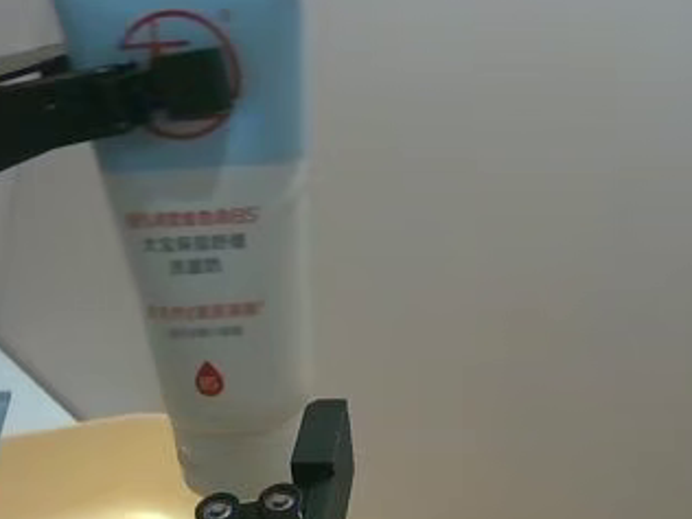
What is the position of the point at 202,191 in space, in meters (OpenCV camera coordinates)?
(-0.041, -0.020, 0.261)

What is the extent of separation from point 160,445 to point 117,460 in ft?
0.10

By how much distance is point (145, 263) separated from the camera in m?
0.27

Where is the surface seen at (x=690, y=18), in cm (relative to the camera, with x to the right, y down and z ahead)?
(16.2, -11.4, 38.5)

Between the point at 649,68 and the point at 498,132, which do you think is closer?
the point at 649,68

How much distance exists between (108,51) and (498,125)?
0.858 ft

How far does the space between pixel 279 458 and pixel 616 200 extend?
220 mm

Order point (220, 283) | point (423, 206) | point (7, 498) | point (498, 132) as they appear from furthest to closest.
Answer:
point (7, 498) → point (423, 206) → point (498, 132) → point (220, 283)

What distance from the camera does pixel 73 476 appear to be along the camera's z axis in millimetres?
624

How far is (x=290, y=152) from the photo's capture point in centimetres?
26.2

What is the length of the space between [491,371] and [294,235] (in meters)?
0.23

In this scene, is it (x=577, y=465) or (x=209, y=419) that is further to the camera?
(x=577, y=465)

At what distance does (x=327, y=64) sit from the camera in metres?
0.56

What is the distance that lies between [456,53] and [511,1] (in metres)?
0.04

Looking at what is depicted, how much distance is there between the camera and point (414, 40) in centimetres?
51.1

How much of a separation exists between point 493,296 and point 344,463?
319 mm

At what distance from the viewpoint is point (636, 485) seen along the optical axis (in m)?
0.41

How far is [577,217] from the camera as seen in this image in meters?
0.43

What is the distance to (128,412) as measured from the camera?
73.4 cm

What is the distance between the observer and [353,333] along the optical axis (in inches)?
21.67

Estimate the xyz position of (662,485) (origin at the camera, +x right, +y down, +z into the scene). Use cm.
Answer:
(15.2, 10.9, 39.9)

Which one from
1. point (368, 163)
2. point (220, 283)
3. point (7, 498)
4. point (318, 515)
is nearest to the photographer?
point (318, 515)

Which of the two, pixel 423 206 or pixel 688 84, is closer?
pixel 688 84
